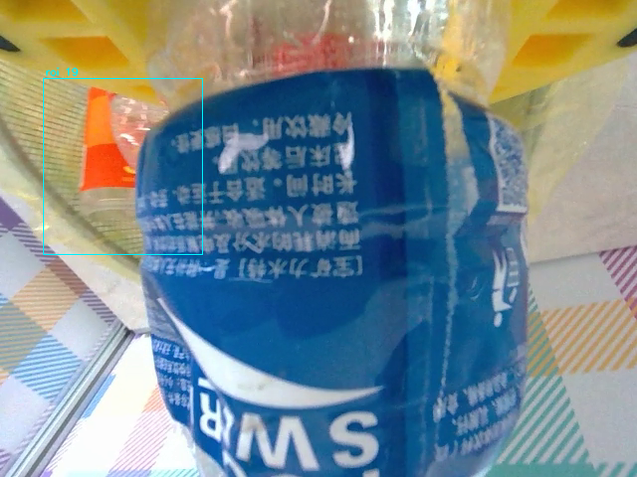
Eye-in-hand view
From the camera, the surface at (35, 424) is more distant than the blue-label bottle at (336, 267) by 60.2 centimetres.
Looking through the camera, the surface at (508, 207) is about 6.2 centimetres away.
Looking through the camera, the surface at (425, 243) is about 5.6 centimetres away.
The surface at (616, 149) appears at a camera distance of 41.9 centimetres.
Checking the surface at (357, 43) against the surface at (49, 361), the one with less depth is the surface at (357, 43).
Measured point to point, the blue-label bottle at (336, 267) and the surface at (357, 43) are 3.1 centimetres apart.
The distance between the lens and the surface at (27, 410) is 65.3 centimetres.
